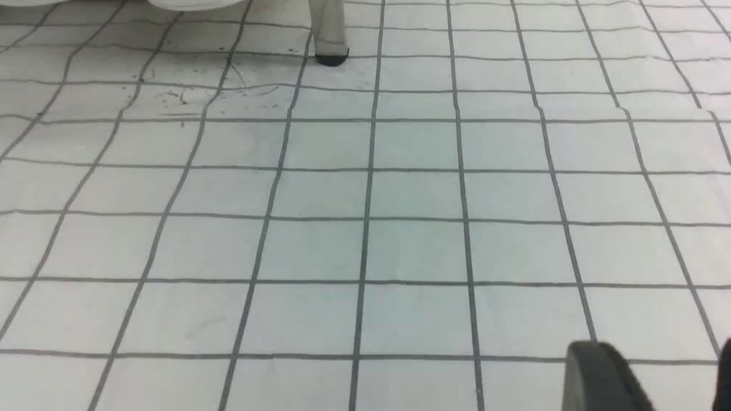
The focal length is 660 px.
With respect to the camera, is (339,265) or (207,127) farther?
(207,127)

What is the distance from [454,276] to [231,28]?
0.28m

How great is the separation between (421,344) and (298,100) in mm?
198

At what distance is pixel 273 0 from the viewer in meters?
0.51

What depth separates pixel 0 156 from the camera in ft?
1.25

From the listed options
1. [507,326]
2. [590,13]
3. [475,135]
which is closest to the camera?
[507,326]

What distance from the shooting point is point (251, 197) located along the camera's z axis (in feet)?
1.13

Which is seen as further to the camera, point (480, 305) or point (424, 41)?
point (424, 41)

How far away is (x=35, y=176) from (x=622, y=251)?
306 mm

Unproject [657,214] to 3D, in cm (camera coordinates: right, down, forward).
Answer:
(14.4, 0.5, 32.3)

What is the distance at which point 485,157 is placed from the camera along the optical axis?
361 millimetres

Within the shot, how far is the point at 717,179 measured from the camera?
34.0 cm

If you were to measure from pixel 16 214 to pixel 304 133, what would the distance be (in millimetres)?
155

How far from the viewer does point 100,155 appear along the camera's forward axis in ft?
1.24

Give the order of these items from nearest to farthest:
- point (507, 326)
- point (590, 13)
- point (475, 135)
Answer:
point (507, 326) → point (475, 135) → point (590, 13)

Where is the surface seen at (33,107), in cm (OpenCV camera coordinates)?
(-20.4, -6.0, 41.9)

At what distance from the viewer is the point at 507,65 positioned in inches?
17.10

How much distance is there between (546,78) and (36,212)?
1.001ft

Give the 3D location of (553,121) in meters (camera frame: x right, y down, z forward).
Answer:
(0.110, -0.049, 0.385)

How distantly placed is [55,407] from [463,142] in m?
0.24

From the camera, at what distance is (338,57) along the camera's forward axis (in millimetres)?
448

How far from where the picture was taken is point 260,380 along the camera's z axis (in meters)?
0.26

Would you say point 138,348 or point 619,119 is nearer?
point 138,348
